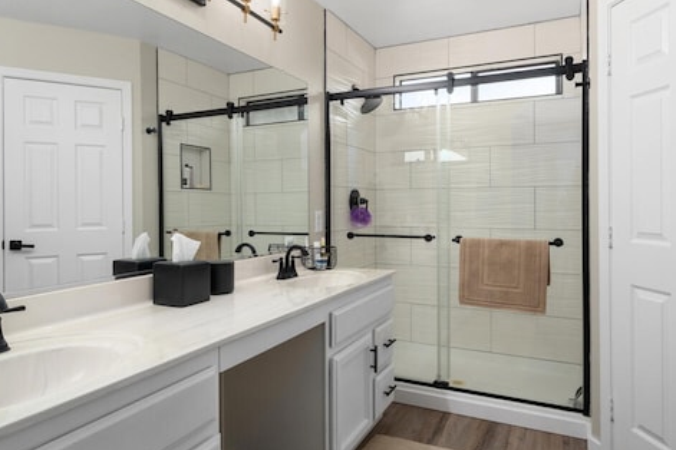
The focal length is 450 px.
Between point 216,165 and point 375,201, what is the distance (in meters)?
1.41

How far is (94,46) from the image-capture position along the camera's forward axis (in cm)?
147

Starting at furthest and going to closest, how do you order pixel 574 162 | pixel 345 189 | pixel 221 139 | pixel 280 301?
pixel 345 189
pixel 574 162
pixel 221 139
pixel 280 301

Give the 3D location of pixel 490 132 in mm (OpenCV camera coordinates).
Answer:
(972, -590, 2834)

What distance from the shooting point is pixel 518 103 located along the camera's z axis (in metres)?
2.75

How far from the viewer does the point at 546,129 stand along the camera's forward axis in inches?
105

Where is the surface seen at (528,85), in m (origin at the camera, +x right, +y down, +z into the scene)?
(1.24, -0.90, 2.86)

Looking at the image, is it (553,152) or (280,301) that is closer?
(280,301)

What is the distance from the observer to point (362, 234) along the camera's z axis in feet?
10.4

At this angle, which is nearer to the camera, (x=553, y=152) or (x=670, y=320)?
(x=670, y=320)

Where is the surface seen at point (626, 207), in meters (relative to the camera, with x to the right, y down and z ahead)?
(1.23, -0.08, 1.88)

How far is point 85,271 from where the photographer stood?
1457 mm

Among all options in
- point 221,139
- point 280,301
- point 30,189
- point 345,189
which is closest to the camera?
point 30,189

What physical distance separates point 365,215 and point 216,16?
161 cm

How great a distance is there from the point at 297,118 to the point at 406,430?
1850 millimetres

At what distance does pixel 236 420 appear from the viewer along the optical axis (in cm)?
204

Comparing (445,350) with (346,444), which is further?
(445,350)

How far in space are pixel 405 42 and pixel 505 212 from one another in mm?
1606

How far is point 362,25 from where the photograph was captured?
3.15 metres

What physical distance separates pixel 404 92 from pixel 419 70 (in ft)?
2.64

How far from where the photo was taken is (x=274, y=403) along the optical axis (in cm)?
190

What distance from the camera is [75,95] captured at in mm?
1412

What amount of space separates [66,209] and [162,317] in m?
0.44
